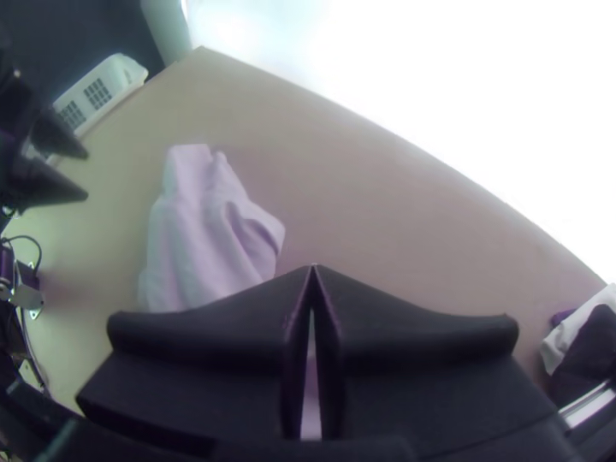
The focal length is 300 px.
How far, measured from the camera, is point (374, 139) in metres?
0.456

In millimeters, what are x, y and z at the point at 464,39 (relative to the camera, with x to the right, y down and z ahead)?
(282, -332, 386)

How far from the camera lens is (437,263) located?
363 millimetres

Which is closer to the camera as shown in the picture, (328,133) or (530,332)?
(530,332)

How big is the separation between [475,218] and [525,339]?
7.77 inches

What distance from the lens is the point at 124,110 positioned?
1.798 ft

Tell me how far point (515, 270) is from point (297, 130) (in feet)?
1.358

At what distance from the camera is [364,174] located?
16.86 inches

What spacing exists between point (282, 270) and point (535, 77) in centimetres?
51.6

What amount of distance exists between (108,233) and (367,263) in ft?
1.365

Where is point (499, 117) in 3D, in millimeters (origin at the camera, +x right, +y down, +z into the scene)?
(372, -209, 451)

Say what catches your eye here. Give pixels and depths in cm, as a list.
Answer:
- shirt (198, 231): 34.3 cm

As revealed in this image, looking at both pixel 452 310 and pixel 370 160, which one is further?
pixel 370 160

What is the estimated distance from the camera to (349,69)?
2.042 ft

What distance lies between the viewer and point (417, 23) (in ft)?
1.385

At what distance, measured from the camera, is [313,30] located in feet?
1.916

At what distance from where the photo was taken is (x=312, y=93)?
1.681ft

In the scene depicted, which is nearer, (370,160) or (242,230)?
(242,230)
